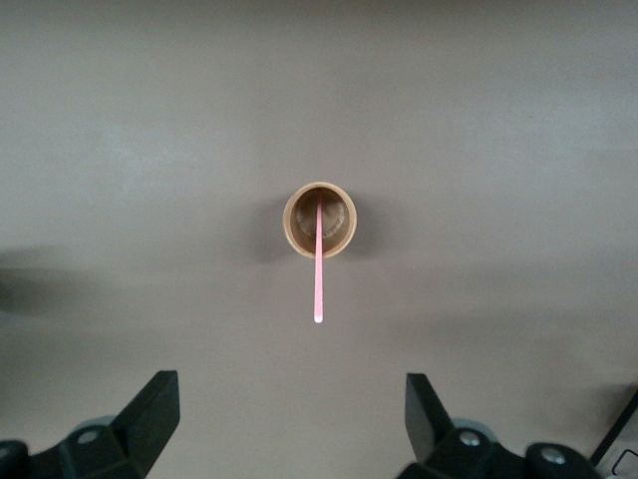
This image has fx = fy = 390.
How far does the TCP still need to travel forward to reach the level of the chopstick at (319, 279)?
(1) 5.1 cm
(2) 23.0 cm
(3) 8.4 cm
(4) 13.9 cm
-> (2)
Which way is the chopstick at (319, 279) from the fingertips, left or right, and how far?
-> 1.1 cm to the right
